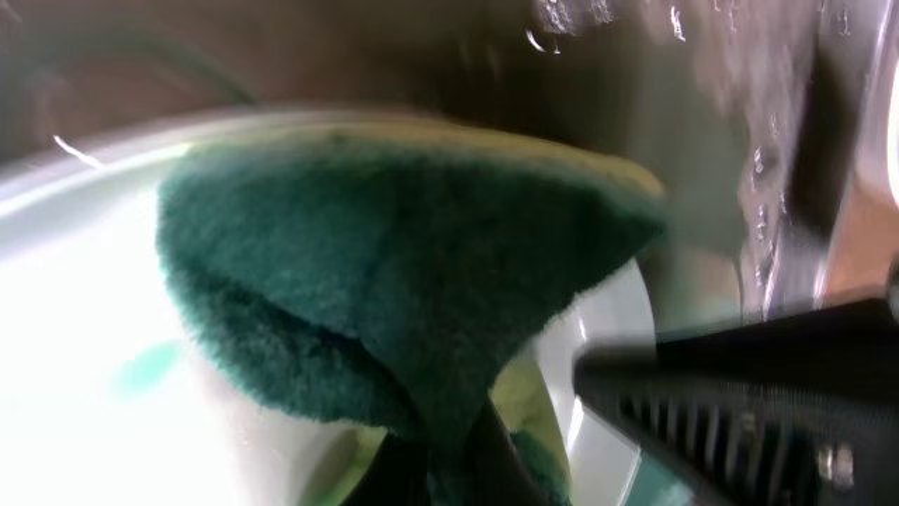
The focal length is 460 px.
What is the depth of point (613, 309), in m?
0.15
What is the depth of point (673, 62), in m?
0.12
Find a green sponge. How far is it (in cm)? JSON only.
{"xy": [379, 248], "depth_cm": 8.8}
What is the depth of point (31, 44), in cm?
6.1
